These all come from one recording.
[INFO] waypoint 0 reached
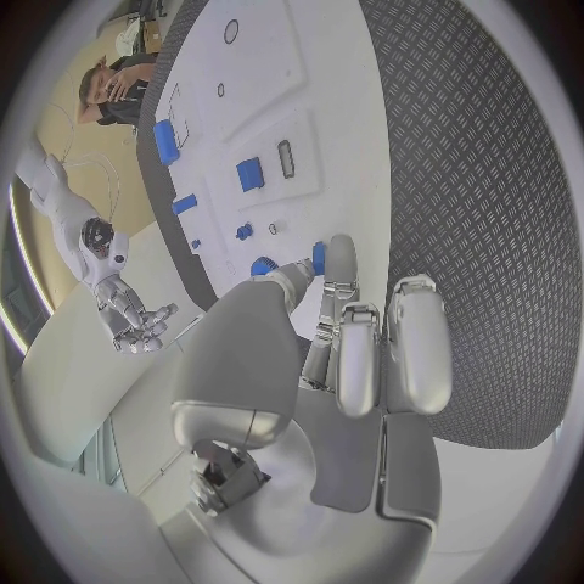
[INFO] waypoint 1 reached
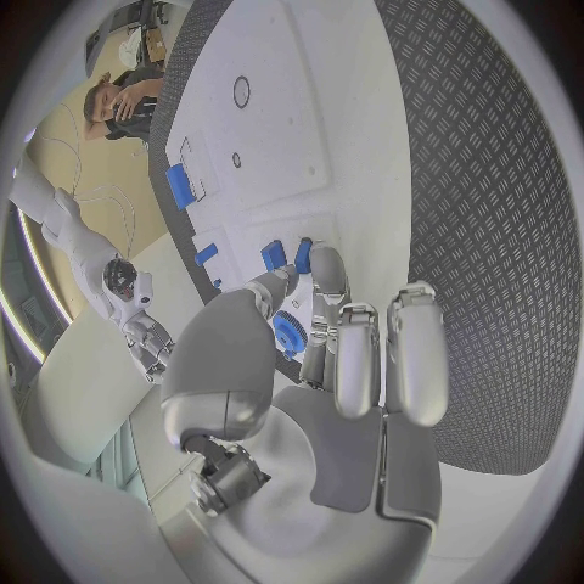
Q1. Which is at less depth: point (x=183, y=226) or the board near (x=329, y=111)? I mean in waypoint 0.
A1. The board near (x=329, y=111) is in front.

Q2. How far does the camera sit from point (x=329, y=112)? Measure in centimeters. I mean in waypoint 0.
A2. I'd say 8.6 cm.

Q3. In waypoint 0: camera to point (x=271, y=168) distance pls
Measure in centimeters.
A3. It's roughly 12.5 cm from the lens.

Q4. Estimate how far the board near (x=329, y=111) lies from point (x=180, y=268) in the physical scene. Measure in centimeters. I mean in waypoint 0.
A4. The distance is about 62.0 cm.

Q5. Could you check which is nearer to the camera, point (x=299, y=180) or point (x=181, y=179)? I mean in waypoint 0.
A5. Going with point (x=299, y=180).

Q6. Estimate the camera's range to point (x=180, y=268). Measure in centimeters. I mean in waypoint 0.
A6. Around 51.9 cm.

